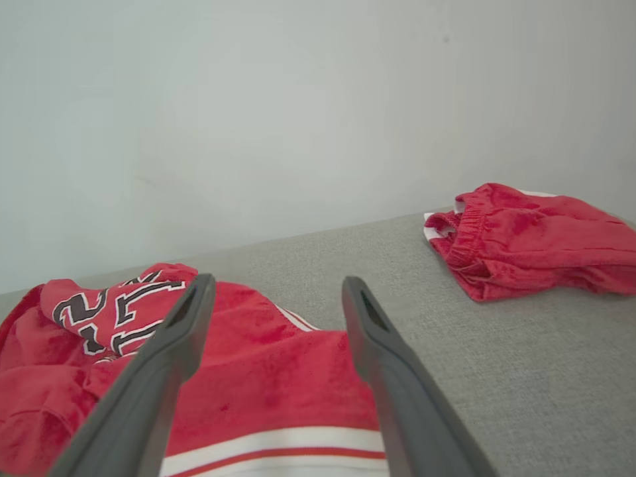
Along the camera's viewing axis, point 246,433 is 16.5 cm out.
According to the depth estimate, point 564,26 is 50.0 cm from the camera.
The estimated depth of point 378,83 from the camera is 51.8 cm.
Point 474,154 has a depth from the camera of 58.2 cm.
